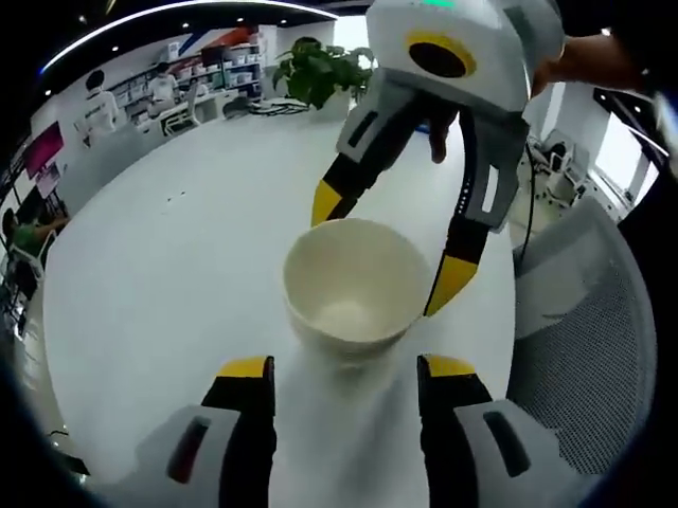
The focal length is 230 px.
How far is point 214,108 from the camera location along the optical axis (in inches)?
84.26

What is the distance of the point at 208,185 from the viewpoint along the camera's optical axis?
1.225ft

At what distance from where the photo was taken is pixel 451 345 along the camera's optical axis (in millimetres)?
197

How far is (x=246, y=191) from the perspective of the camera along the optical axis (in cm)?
35.9

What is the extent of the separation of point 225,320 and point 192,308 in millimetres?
49

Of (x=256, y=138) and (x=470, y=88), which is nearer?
(x=470, y=88)

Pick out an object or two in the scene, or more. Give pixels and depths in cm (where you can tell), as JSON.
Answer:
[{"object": "round white counter", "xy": [159, 265], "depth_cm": 24.1}, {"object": "white paper cup", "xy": [353, 288]}]

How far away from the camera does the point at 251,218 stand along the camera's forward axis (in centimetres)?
31.0

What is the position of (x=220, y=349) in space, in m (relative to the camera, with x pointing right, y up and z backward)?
(-0.122, -0.096, -0.182)

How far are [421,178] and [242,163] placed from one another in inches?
15.16

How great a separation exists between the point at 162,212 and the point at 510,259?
0.615 meters

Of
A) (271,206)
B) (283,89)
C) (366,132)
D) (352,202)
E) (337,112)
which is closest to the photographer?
(366,132)

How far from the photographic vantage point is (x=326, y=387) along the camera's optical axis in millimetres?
169

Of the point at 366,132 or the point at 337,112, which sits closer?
the point at 366,132

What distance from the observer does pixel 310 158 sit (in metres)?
0.448

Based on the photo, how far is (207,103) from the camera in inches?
81.44

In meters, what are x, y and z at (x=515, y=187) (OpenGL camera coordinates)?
(0.091, 0.035, -0.091)

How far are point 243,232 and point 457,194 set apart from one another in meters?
0.381
